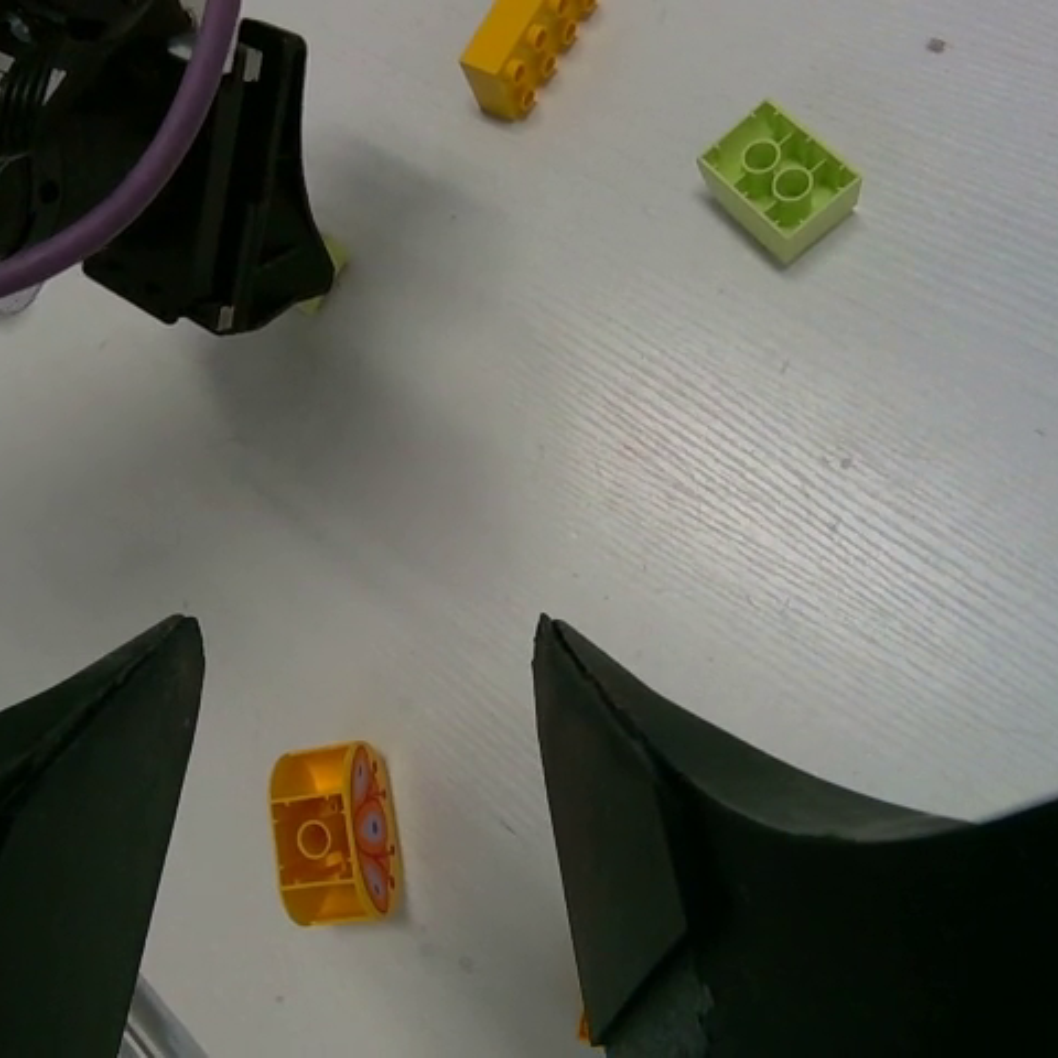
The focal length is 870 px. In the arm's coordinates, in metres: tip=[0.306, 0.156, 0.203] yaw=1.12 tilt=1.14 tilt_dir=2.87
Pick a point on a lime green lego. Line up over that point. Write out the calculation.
Lime green lego: at (787, 188)
Spot straight below the gripper: (570, 692)
Offset right in the picture ~ 0.089 m
Offset up in the picture ~ 0.176 m
Picture right, in the arm's axes = (cos(yaw), sin(yaw)) = (cos(1.12), sin(1.12)) = (0.436, 0.900)
Picture up, in the arm's axes = (-sin(yaw), cos(yaw)) = (-0.900, 0.436)
Move = offset right * picture right + offset up * picture up = 0.089 * (0.436, 0.900) + 0.176 * (-0.900, 0.436) = (-0.120, 0.157) m
Target = tip + move = (0.306, 0.156) + (-0.120, 0.157) = (0.186, 0.313) m
Distance to move = sqrt((-0.120)**2 + 0.157**2) = 0.198 m
Lined up before moving (within 0.02 m)? 0.198 >= 0.02, so no
